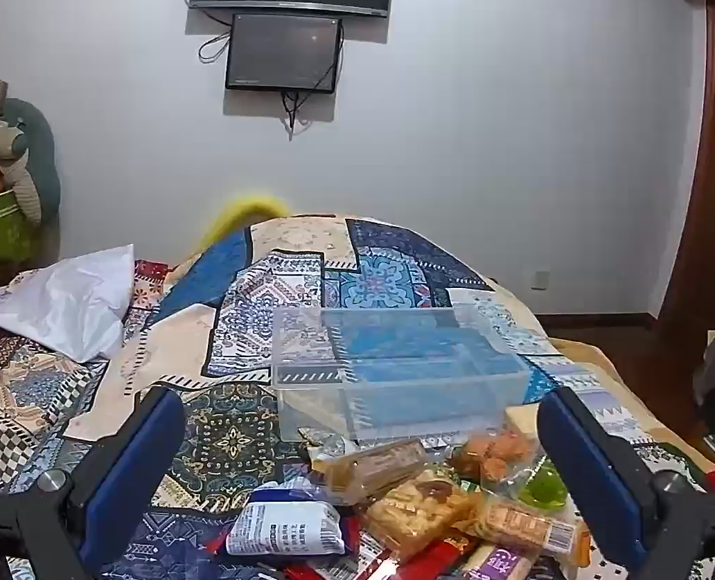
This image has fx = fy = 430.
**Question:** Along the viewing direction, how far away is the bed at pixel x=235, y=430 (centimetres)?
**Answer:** approx. 40.4 centimetres

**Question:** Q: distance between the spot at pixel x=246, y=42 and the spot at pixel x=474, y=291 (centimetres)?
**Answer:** approx. 116.1 centimetres

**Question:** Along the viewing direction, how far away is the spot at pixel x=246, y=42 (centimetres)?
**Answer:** approx. 127.4 centimetres

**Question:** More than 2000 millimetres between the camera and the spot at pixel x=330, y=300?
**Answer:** no

